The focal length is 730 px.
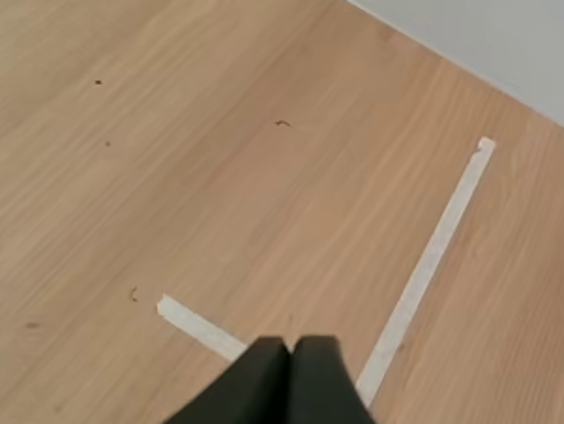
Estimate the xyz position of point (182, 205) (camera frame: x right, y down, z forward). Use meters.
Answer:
(-0.056, -0.004, 0.434)

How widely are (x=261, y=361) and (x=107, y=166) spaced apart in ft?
1.146

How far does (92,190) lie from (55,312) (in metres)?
0.076

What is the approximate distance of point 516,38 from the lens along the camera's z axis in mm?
519

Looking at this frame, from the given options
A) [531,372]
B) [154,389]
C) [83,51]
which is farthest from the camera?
[83,51]

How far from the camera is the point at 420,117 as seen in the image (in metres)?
0.518

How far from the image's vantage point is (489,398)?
15.98 inches

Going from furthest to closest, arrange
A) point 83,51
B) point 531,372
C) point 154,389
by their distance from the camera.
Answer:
point 83,51, point 531,372, point 154,389

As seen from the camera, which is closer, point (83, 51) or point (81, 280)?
point (81, 280)

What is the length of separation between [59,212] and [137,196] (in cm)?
4.3

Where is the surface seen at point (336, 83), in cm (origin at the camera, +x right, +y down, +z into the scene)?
(4.0, -9.3, 51.9)

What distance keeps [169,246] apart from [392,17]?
0.271 metres

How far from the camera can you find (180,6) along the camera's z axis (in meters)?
0.526

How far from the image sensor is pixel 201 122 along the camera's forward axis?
1.546 ft

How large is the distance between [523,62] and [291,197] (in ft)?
0.719

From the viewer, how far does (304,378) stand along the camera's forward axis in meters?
0.103

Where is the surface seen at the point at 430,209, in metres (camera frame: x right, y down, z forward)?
(0.098, -0.002, 0.474)

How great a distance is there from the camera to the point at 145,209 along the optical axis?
1.402ft

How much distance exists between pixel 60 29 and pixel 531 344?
1.184 ft

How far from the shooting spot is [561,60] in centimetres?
51.1

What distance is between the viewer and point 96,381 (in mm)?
368

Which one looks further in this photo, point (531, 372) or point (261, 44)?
point (261, 44)
